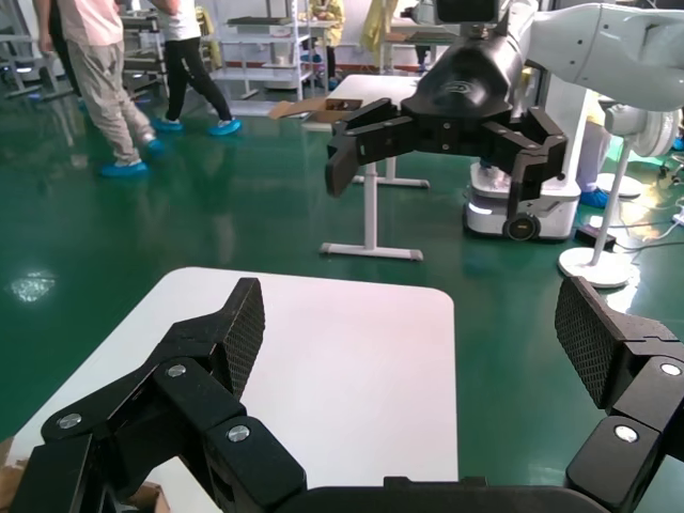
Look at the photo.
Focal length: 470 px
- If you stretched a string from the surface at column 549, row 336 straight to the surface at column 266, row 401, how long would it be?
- 162 centimeters
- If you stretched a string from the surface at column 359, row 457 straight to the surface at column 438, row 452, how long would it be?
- 10 centimeters
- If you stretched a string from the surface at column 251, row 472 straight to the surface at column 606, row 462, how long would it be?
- 6 centimeters
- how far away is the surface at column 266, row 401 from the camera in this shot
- 68 centimeters
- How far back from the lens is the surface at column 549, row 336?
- 194 centimeters
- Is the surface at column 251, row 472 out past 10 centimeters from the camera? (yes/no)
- no
